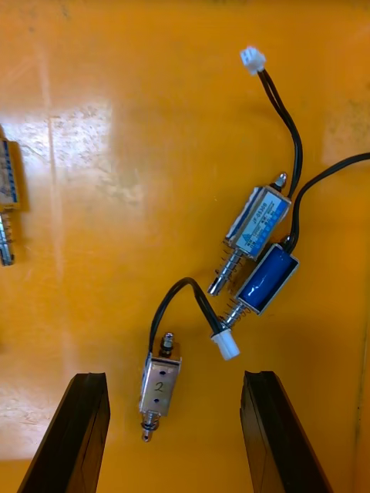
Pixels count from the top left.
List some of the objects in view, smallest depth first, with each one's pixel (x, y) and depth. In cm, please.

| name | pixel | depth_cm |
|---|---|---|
| small metal solenoid | [267, 206] | 12.4 |
| small metal solenoid | [162, 369] | 13.3 |

